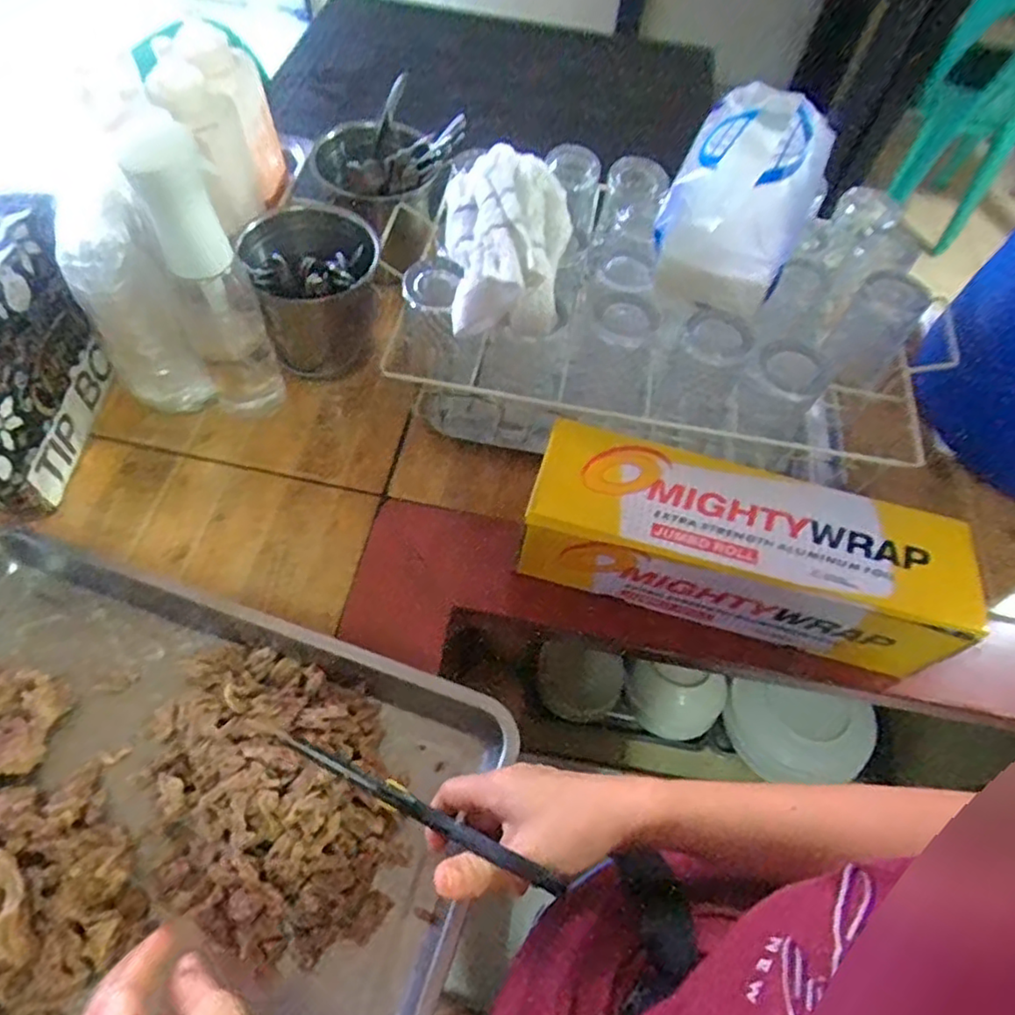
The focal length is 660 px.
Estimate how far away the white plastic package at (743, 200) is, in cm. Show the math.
Endpoints: (800, 94), (690, 303)
Physical span ≈ 21.9 cm
Apparent span = sqrt((800 - 690)^2 + (303 - 94)^2) = 236 px
Distance = focal length * physical span / apparent span = 660 * 21.9 / 236 = 61.2 cm
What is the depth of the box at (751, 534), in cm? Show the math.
Endpoints: (529, 497), (986, 616)
Physical span ≈ 42.2 cm
Apparent span = sqrt((986 - 529)^2 + (616 - 497)^2) = 472 px
Distance = focal length * physical span / apparent span = 660 * 42.2 / 472 = 59.0 cm
